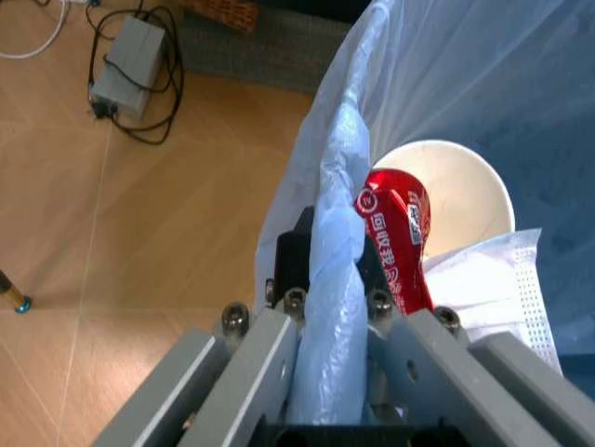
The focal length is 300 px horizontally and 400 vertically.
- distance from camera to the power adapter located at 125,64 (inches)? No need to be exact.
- The depth is 36 in.
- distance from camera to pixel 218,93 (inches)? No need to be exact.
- The depth is 40 in.
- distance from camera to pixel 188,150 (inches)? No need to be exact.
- The depth is 37 in.
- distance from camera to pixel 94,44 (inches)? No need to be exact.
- The depth is 38 in.
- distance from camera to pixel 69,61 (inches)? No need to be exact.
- The depth is 37 in.
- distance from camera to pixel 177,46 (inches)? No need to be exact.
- The depth is 41 in.
